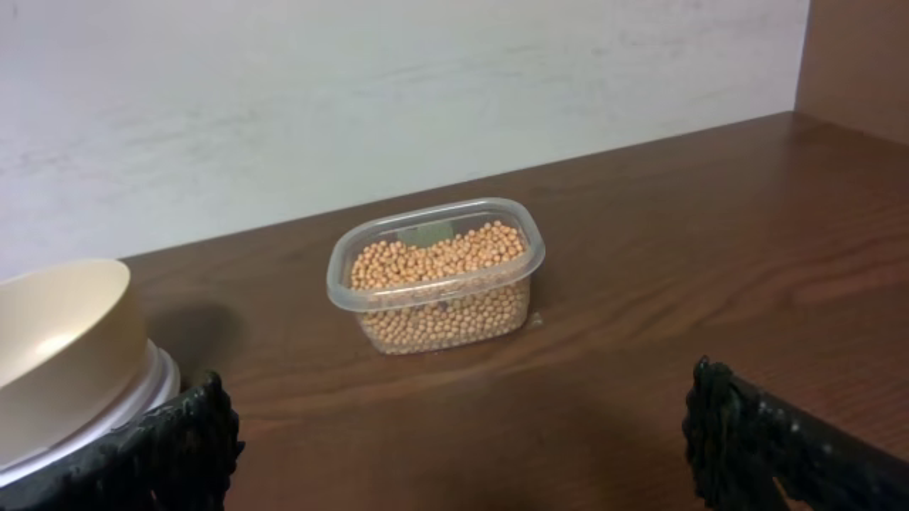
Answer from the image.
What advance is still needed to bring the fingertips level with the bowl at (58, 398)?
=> Measured along the approach axis, the fingertips are short of the bowl at (58, 398) by 13.2cm.
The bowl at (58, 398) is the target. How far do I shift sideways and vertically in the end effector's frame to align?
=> The sideways and vertical offset from the gripper's axis to the bowl at (58, 398) is 22.8cm to the left and 11.5cm down.
